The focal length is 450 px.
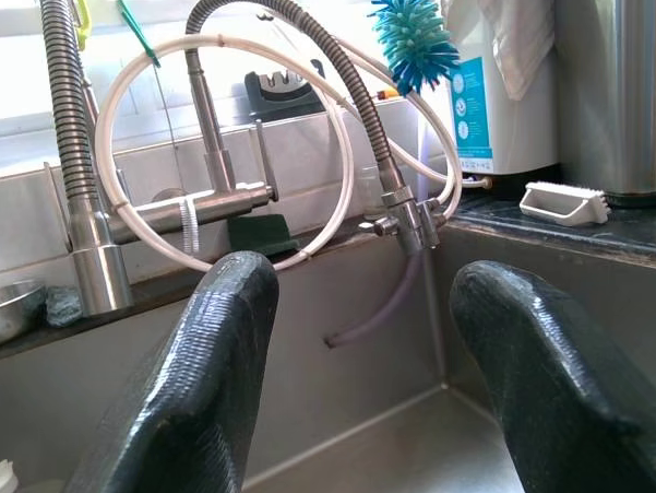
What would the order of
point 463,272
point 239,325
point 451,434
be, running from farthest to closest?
point 451,434
point 463,272
point 239,325

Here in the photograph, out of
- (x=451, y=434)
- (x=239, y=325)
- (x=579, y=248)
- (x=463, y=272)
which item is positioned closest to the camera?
(x=239, y=325)

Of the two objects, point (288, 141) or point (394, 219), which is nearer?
point (394, 219)

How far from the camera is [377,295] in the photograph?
0.482 m

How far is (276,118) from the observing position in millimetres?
500

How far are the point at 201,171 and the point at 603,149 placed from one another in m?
0.371

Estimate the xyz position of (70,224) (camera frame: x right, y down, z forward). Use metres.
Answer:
(-0.131, -0.011, 0.225)

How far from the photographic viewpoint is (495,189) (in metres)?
0.476

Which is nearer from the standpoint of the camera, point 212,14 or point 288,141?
point 212,14

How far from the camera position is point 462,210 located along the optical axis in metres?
0.455

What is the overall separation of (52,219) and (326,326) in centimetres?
27.8

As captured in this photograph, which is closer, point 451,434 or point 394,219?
point 394,219

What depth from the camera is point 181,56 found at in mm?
402

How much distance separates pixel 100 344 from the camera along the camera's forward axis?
1.233 ft

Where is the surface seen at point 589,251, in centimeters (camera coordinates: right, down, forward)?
(18.8, 0.4, 31.1)

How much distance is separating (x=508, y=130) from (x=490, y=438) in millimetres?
318

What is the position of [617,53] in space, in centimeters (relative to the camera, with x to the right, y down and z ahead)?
(22.9, -15.3, 34.0)

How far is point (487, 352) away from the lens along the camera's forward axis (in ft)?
0.290

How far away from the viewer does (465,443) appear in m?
0.459

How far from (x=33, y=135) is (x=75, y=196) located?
0.306 meters

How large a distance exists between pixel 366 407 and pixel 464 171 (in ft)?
0.960

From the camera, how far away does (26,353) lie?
35.4 centimetres

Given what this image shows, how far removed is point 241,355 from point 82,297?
186 mm
